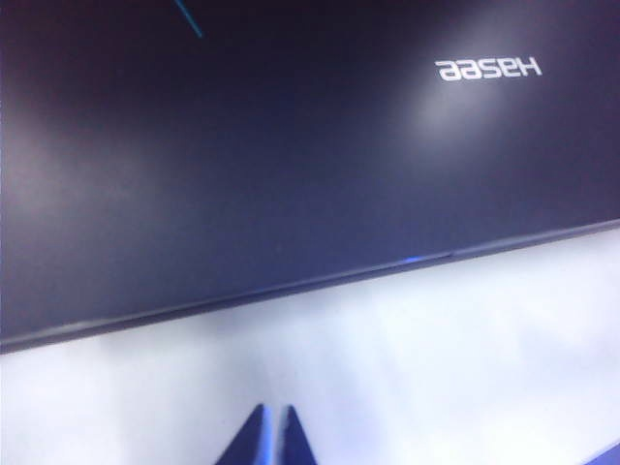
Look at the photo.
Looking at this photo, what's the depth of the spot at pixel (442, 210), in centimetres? 15.4 cm
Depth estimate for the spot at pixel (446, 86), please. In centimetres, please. 17.5 cm
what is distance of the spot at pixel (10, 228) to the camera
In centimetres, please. 12.2 cm
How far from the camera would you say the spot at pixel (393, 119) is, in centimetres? 16.5 cm
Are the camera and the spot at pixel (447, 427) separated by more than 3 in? yes
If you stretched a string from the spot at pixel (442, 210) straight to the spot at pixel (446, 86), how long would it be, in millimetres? 55 mm
